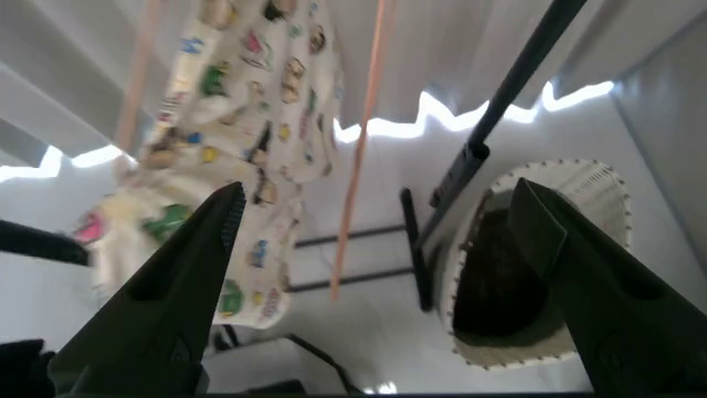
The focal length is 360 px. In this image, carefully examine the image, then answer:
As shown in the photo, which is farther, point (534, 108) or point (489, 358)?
point (534, 108)

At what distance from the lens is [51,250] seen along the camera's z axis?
0.622m

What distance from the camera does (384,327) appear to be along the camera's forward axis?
1127mm

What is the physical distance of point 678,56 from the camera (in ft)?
3.490

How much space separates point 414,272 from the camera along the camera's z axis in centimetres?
115.3

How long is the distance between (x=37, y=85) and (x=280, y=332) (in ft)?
3.010

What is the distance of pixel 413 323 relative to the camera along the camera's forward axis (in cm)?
112.5

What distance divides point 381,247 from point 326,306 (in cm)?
26.3

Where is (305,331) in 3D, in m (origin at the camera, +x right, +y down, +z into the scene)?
(-0.147, 0.412, 1.127)

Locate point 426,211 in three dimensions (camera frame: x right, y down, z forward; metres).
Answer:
(0.254, 0.039, 1.220)

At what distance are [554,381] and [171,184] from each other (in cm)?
124.7

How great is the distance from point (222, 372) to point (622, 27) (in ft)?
4.908

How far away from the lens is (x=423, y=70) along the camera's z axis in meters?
1.066

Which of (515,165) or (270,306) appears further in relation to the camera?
(515,165)

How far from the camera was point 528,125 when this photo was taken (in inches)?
49.54

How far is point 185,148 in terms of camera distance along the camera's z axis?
298 mm

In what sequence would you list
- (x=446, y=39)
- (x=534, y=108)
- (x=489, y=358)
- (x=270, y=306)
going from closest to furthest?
1. (x=270, y=306)
2. (x=489, y=358)
3. (x=446, y=39)
4. (x=534, y=108)

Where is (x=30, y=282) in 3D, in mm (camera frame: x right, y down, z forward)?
(-1060, 271, 1162)

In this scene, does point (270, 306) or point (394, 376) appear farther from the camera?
point (394, 376)

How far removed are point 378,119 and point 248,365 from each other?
2.867ft

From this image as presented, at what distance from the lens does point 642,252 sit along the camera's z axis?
1122 mm

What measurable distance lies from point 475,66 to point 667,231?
0.814m

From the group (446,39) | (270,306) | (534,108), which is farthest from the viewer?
(534,108)
